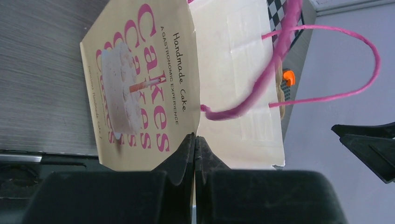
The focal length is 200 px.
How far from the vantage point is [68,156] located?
0.356 metres

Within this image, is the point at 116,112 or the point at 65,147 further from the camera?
the point at 65,147

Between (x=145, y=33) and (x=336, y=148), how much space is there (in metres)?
0.859

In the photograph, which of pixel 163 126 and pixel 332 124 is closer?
pixel 163 126

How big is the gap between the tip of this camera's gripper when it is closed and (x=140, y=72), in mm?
87

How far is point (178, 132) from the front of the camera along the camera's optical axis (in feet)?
0.526

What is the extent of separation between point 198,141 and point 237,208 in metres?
0.092

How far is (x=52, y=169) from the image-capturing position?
33.3 centimetres

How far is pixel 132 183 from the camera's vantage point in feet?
0.108

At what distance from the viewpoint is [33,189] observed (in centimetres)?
22.4

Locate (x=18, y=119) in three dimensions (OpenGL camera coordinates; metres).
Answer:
(-0.272, -0.009, -0.302)

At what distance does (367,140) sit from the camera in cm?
29.5

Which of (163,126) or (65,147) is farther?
(65,147)

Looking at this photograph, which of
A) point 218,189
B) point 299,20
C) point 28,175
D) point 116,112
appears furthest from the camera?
point 299,20

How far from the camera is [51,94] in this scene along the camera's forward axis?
0.324 meters

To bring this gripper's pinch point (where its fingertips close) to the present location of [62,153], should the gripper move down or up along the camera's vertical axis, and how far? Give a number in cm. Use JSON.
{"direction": "down", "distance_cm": 5.2}

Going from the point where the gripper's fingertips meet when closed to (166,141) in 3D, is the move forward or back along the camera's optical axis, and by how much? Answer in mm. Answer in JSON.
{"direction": "forward", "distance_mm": 24}

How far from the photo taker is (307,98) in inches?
34.74

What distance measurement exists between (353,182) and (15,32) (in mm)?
993

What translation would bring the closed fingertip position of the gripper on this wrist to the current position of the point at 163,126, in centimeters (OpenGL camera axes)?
(-2.7, 0.6, -2.5)

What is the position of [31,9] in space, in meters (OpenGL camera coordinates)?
(-0.242, 0.151, -0.291)

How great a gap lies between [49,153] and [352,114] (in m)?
0.937

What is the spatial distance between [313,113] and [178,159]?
0.910 metres

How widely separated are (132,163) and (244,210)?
223mm

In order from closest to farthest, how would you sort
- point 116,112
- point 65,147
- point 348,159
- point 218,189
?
point 218,189 → point 116,112 → point 65,147 → point 348,159

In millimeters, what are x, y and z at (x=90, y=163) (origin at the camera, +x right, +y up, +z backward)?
(-204, -96, -380)

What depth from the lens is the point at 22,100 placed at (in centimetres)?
30.2
